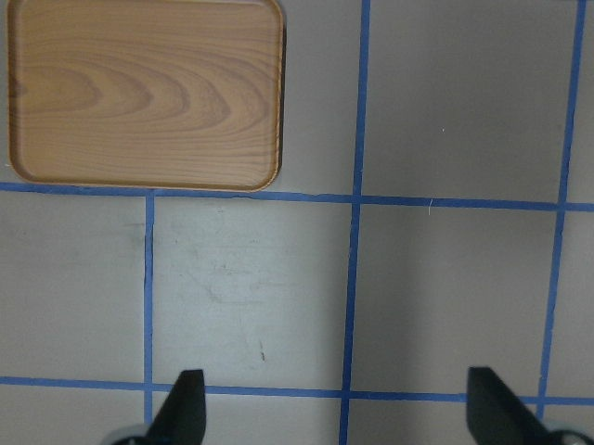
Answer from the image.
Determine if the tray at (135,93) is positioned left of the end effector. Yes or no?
Yes.
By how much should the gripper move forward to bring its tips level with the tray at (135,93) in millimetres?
348 millimeters.
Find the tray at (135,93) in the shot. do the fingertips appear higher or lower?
Lower.
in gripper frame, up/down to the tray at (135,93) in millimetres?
Up: 168 millimeters.
